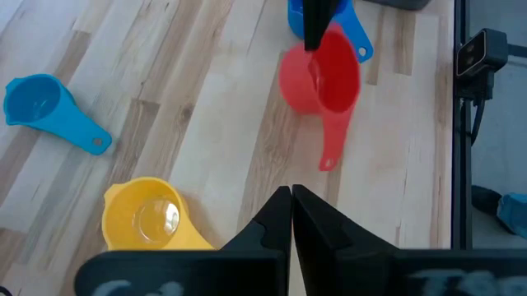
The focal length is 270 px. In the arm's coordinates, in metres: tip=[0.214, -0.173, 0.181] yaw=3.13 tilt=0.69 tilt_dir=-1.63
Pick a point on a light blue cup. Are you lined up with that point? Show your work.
Light blue cup: at (41, 108)
Where the gripper would land if lowered vertically: (270, 227)
Offset right in the picture ≈ -0.289 m
Offset up in the picture ≈ 0.146 m
Picture right, in the arm's axes = (cos(yaw), sin(yaw)) = (cos(3.13), sin(3.13)) = (-1.000, 0.012)
Picture up, in the arm's axes = (-sin(yaw), cos(yaw)) = (-0.012, -1.000)
Move = offset right * picture right + offset up * picture up = -0.289 * (-1.000, 0.012) + 0.146 * (-0.012, -1.000) = (0.287, -0.149) m
Target = tip + move = (0.214, -0.173) + (0.287, -0.149) = (0.501, -0.322) m
Distance to move = sqrt(0.287^2 + (-0.149)^2) = 0.323 m
Lined up (within 0.02 m)? 0.323 >= 0.02, so no
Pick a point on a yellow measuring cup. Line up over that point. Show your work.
Yellow measuring cup: at (146, 224)
Where the gripper would land if lowered vertically: (270, 227)
Offset right in the picture ≈ -0.135 m
Offset up in the picture ≈ 0.002 m
Picture right, in the arm's axes = (cos(yaw), sin(yaw)) = (cos(3.13), sin(3.13)) = (-1.000, 0.012)
Picture up, in the arm's axes = (-sin(yaw), cos(yaw)) = (-0.012, -1.000)
Move = offset right * picture right + offset up * picture up = -0.135 * (-1.000, 0.012) + 0.002 * (-0.012, -1.000) = (0.135, -0.004) m
Target = tip + move = (0.214, -0.173) + (0.135, -0.004) = (0.349, -0.177) m
Distance to move = sqrt(0.135^2 + (-0.004)^2) = 0.135 m
Lined up already (within 0.02 m)? 0.135 >= 0.02, so no
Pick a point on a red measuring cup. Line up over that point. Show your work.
Red measuring cup: at (321, 72)
Where the gripper would land if lowered vertically: (270, 227)
Offset right in the picture ≈ 0.051 m
Offset up in the picture ≈ 0.148 m
Picture right, in the arm's axes = (cos(yaw), sin(yaw)) = (cos(3.13), sin(3.13)) = (-1.000, 0.012)
Picture up, in the arm's axes = (-sin(yaw), cos(yaw)) = (-0.012, -1.000)
Move = offset right * picture right + offset up * picture up = 0.051 * (-1.000, 0.012) + 0.148 * (-0.012, -1.000) = (-0.053, -0.147) m
Target = tip + move = (0.214, -0.173) + (-0.053, -0.147) = (0.161, -0.320) m
Distance to move = sqrt((-0.053)^2 + (-0.147)^2) = 0.156 m
Lined up already (within 0.02 m)? 0.156 >= 0.02, so no
